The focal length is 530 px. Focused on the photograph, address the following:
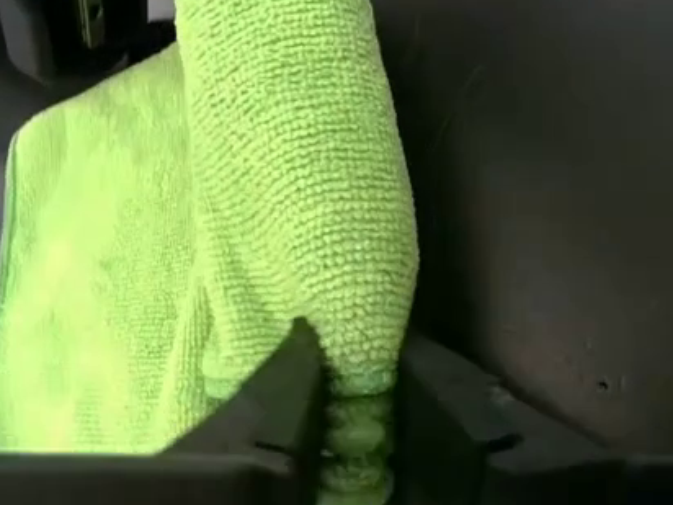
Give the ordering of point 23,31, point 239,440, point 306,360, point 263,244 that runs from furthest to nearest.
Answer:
point 23,31, point 263,244, point 306,360, point 239,440

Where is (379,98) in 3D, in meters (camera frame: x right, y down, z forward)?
(0.009, -0.032, 0.111)

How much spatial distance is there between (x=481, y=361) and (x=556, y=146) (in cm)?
4.1

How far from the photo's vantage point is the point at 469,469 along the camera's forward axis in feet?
0.22

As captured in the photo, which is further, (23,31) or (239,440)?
(23,31)

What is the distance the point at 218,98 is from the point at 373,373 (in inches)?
2.71

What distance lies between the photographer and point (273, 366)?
0.08 meters

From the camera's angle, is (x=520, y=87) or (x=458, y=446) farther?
(x=520, y=87)

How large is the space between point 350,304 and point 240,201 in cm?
3.7

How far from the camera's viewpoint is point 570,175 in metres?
0.09

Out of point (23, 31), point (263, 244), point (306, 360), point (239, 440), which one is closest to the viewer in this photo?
point (239, 440)

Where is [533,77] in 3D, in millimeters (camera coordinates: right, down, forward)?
(37, -33, 102)

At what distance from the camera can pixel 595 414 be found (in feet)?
0.27

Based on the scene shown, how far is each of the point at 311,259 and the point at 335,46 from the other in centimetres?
4.7

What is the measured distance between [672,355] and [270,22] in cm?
9.6

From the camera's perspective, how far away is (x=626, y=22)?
0.314 ft

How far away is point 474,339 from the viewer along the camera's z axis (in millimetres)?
95

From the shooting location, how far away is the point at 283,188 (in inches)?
4.14

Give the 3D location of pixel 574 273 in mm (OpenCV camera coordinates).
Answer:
(39, 4, 88)

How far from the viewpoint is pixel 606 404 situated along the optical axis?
0.08 metres

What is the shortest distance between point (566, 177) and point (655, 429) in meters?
0.04

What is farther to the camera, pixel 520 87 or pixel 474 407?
pixel 520 87

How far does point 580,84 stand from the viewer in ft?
0.32
